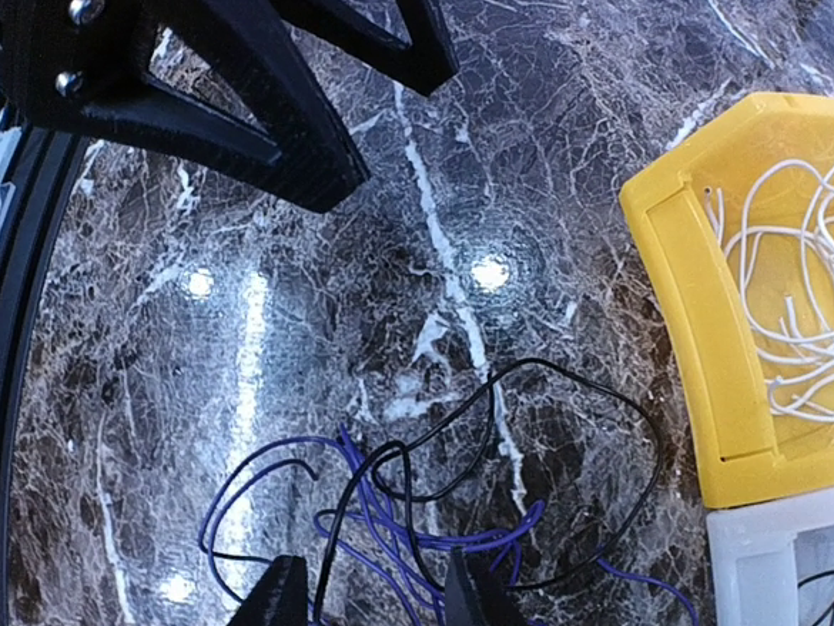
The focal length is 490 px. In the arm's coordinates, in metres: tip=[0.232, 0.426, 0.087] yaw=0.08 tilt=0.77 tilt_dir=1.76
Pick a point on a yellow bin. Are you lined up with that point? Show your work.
Yellow bin: pixel (756, 455)
Spot straight below the gripper: (399, 540)
Offset right in the image ≈ 0.113 m
Offset up in the image ≈ 0.018 m
Image right, in the arm's axes = (cos(yaw), sin(yaw)) = (cos(0.08), sin(0.08)) = (0.997, 0.080)
Image up, in the arm's axes = (-sin(yaw), cos(yaw)) = (-0.080, 0.997)
Move = offset right · image right + offset up · image up = 0.113 · (0.997, 0.080) + 0.018 · (-0.080, 0.997) = (0.111, 0.027) m
Target = tip + move = (0.232, 0.426) + (0.111, 0.027) = (0.343, 0.453) m
Distance to move = √(0.111² + 0.027²) = 0.114 m
Lined up (within 0.02 m)? 0.114 ≥ 0.02, so no
